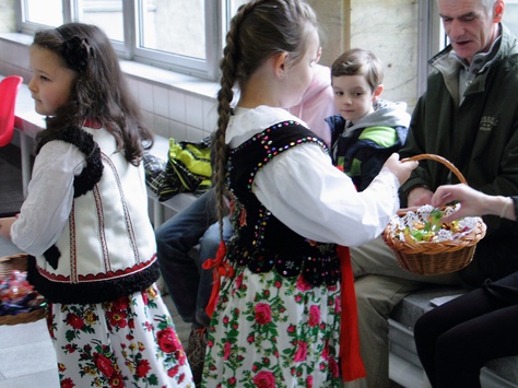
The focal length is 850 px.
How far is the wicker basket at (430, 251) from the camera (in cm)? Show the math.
Endpoints: (432, 153), (432, 276)
Actual span ≈ 33.9 cm
Span in the image = 276 − 153 = 123 px
Distance from the camera = focal length × actual span / span in the image = 850 × 33.9 / 123 = 234.3 cm
